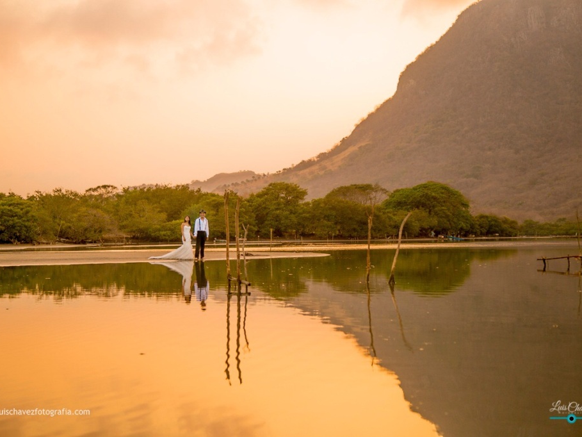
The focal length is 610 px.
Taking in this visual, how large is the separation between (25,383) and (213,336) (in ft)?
11.9

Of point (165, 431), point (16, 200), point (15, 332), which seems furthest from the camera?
point (16, 200)

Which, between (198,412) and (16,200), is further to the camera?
(16,200)

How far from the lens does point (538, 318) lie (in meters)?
12.9

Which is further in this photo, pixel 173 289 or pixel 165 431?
pixel 173 289

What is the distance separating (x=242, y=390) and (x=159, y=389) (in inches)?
39.8

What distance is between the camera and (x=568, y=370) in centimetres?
845

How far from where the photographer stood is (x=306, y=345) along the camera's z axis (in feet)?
32.4

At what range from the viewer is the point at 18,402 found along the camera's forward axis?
22.1ft

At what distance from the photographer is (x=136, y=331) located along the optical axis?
1089 cm

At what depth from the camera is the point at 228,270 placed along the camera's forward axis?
17.1 m

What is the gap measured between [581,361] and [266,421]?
17.0 feet

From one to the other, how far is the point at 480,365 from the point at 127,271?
18.6 metres

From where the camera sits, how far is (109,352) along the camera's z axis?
9.18 m

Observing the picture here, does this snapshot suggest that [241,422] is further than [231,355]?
No

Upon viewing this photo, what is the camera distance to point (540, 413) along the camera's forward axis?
6.77 meters

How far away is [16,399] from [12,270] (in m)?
20.6

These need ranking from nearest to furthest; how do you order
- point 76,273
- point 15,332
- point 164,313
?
point 15,332
point 164,313
point 76,273

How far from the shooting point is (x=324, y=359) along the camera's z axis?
8.92m

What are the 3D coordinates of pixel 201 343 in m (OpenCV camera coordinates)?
(-1.46, 2.03, 9.89)

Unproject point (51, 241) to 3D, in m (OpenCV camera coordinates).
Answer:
(-26.83, 2.63, 67.58)

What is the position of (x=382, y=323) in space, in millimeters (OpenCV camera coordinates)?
(1800, 2061, 11988)

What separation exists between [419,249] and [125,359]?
42872 millimetres
